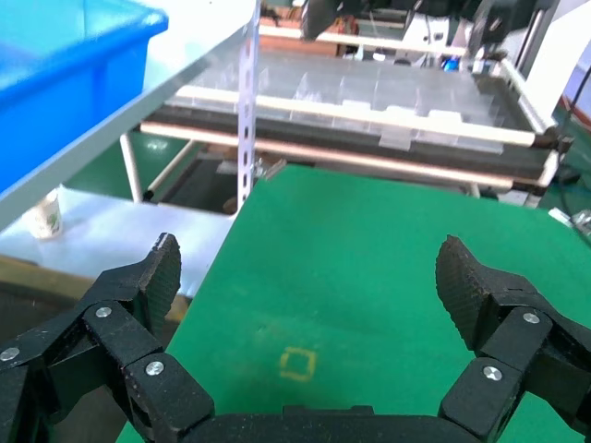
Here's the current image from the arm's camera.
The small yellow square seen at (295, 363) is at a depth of nineteen inches.
